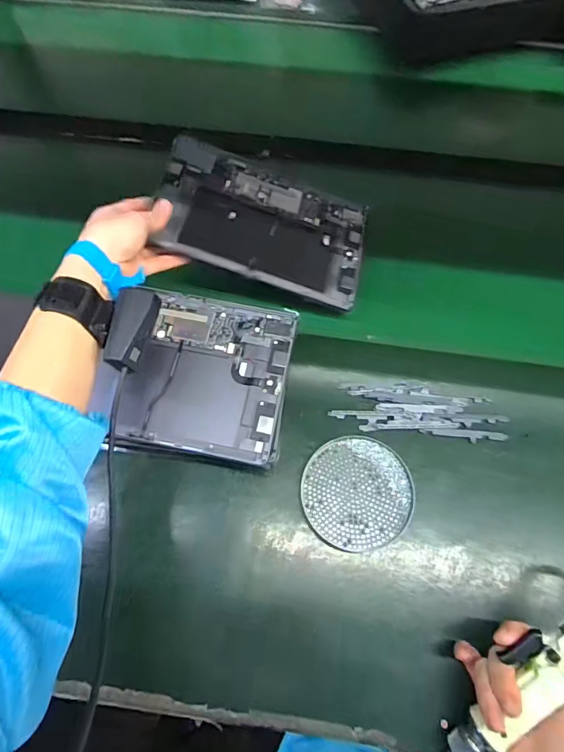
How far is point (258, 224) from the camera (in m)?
0.535
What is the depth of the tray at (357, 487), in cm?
46.8
